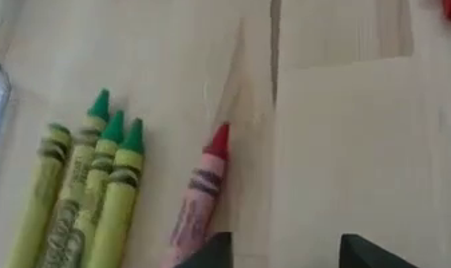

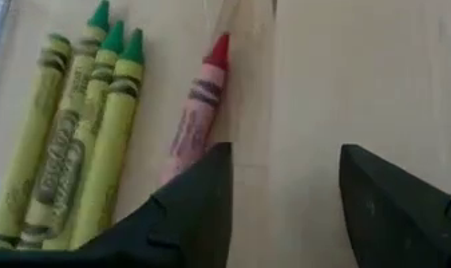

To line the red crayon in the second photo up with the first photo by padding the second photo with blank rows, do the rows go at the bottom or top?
top
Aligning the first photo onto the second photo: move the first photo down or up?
up
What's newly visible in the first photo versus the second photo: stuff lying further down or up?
up
